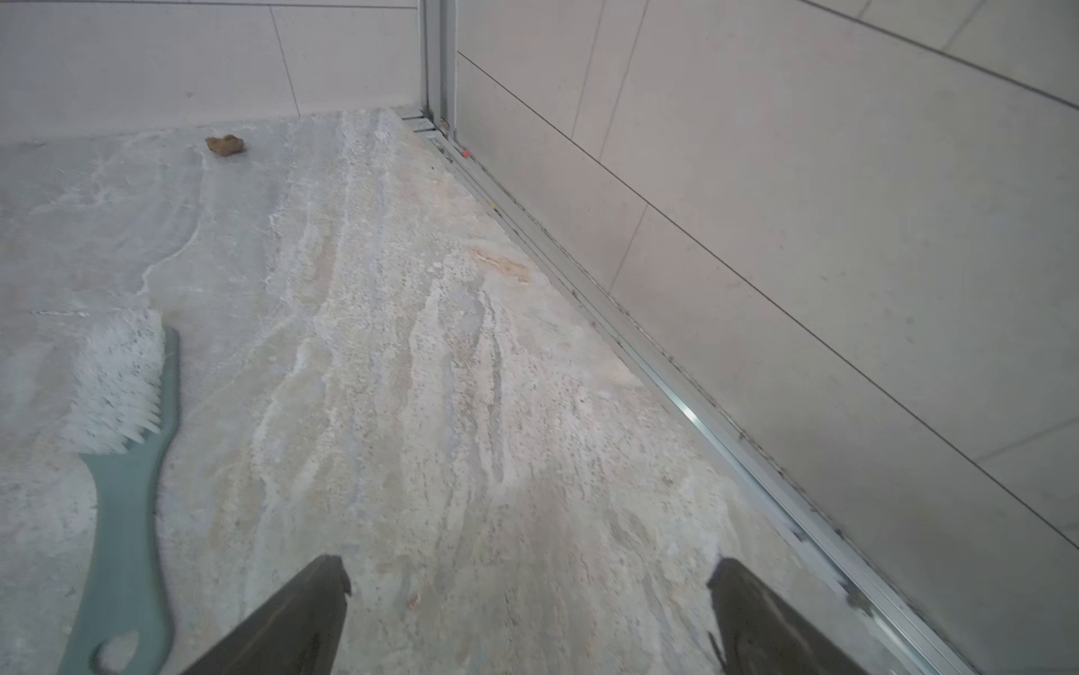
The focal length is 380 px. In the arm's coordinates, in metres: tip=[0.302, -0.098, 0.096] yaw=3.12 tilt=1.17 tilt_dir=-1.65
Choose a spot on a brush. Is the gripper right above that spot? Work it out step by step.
Brush: pixel (125, 406)
Spot straight below the gripper: (498, 626)
Error right in the image ≈ -0.192 m
Error up in the image ≈ 0.080 m
Image right, in the arm's axes = (cos(yaw), sin(yaw)) = (cos(3.12), sin(3.12)) = (-1.000, 0.022)
Image up, in the arm's axes = (-sin(yaw), cos(yaw)) = (-0.022, -1.000)
Move = error right · image right + error up · image up = -0.192 · (-1.000, 0.022) + 0.080 · (-0.022, -1.000) = (0.190, -0.084) m
Target = tip + move = (0.302, -0.098) + (0.190, -0.084) = (0.492, -0.182) m
Length of the move = √(0.190² + (-0.084)²) = 0.208 m
Lined up (within 0.02 m)? 0.208 ≥ 0.02, so no
